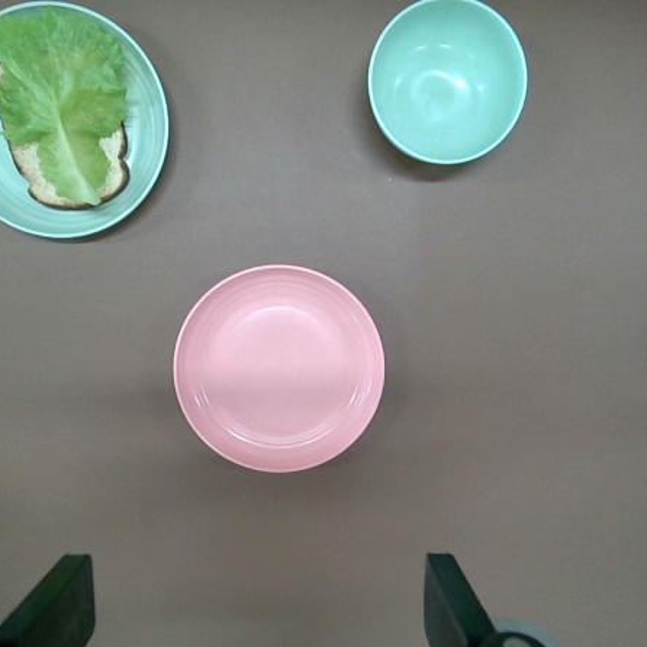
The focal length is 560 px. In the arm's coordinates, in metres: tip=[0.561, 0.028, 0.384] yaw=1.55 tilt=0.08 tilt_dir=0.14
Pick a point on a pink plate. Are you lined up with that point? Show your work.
Pink plate: at (280, 361)
Where the gripper would land: (280, 349)
Error right in the picture ≈ 0.000 m
Error up in the picture ≈ -0.012 m
Picture right, in the arm's axes = (cos(yaw), sin(yaw)) = (cos(1.55), sin(1.55)) = (0.021, 1.000)
Picture up, in the arm's axes = (-sin(yaw), cos(yaw)) = (-1.000, 0.021)
Move = error right * picture right + error up * picture up = 0.000 * (0.021, 1.000) + (-0.012) * (-1.000, 0.021) = (0.012, 0.000) m
Goal = tip + move = (0.561, 0.028) + (0.012, 0.000) = (0.573, 0.028) m
Length of the move = sqrt(0.012^2 + 0.000^2) = 0.012 m
Lined up (within 0.02 m)? 0.012 < 0.02, so yes
